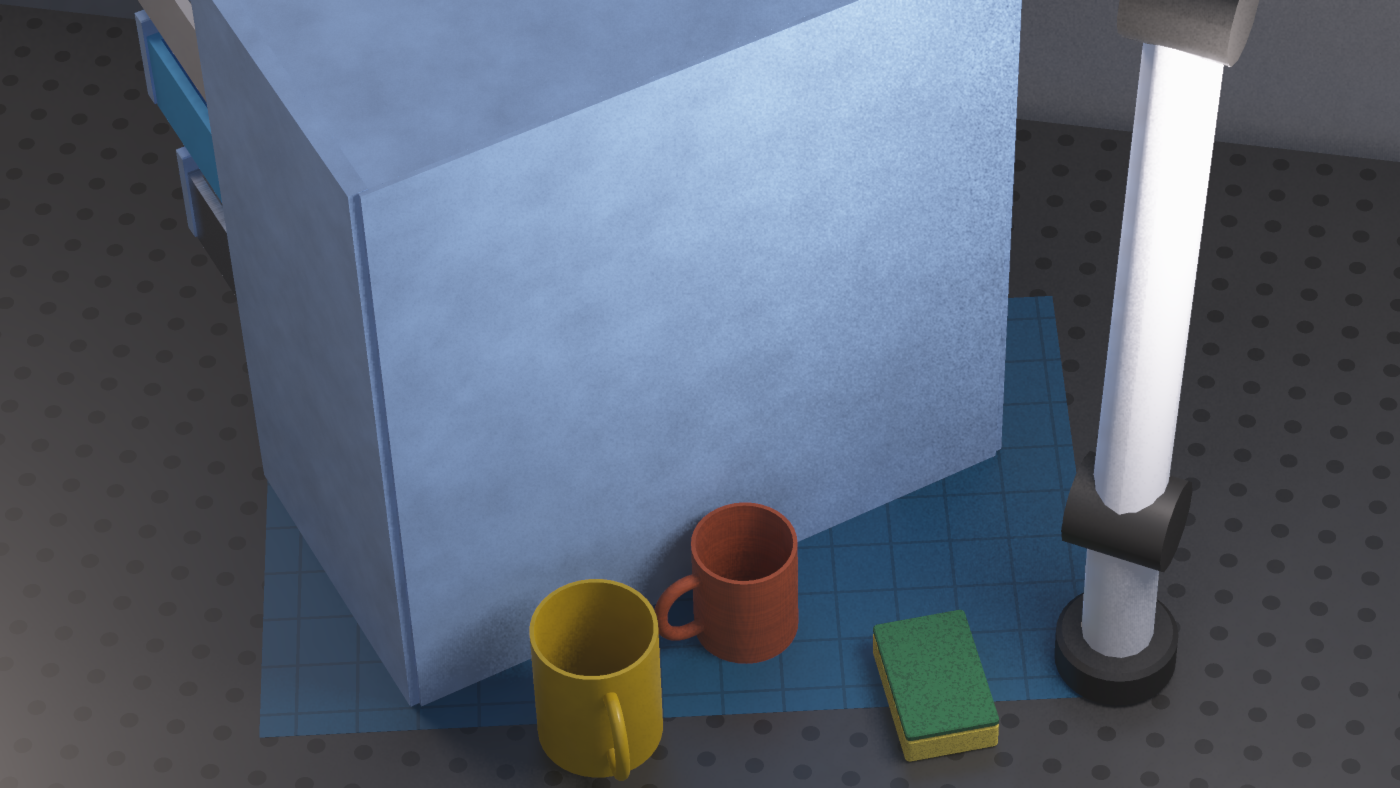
larger camera distance the sponge at pixel <935, 685> or point <1039, 112>: point <1039, 112>
range to the mug at pixel <597, 678>: 9.3ft
point <1268, 13> z-depth: 10.8ft
camera depth of point <528, 705>: 9.7ft
point <1139, 496> depth from viewpoint: 9.2ft
true distance the mug at pixel <597, 678> to the sponge at pixel <935, 685>: 0.8ft
depth to point <909, 407>: 9.8ft
measured depth of point <1381, 614>: 9.8ft
